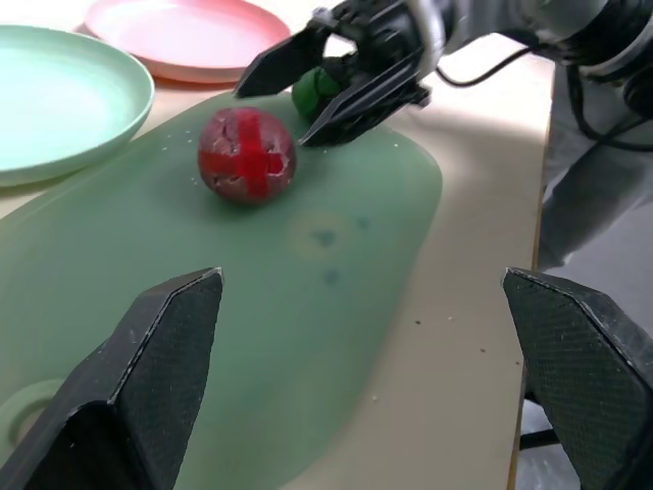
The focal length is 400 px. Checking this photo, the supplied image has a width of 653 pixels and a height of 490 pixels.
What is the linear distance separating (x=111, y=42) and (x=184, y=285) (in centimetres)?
37.7

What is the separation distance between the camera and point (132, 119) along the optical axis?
294 mm

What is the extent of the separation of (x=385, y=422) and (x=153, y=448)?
0.449ft

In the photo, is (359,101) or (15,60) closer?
(359,101)

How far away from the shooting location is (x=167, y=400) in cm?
6.9

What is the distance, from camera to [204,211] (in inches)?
9.73

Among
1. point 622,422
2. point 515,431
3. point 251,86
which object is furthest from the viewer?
point 251,86

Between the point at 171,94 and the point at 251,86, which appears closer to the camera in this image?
the point at 251,86

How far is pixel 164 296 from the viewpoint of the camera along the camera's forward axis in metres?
0.074

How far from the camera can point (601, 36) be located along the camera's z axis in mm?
273

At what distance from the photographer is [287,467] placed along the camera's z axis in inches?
6.23

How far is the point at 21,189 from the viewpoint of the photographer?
0.769 feet

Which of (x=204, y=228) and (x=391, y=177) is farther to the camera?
(x=391, y=177)

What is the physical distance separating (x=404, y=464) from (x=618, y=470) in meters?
0.122

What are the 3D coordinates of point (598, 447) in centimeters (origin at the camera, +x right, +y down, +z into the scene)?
(4.6, 3.4, 6.7)

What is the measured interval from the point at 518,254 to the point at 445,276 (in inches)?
2.67

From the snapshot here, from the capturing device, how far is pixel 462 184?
32.3 centimetres

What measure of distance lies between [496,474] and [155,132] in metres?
0.296

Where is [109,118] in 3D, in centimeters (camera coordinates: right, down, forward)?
(-16.0, -9.4, 29.3)

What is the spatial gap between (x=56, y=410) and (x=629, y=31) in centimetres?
36.7

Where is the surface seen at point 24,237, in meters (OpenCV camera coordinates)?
(-0.161, -0.005, 0.211)

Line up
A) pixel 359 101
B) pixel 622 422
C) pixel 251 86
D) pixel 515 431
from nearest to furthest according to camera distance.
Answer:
pixel 622 422
pixel 515 431
pixel 359 101
pixel 251 86

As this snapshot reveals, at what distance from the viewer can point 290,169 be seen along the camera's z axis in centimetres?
23.8
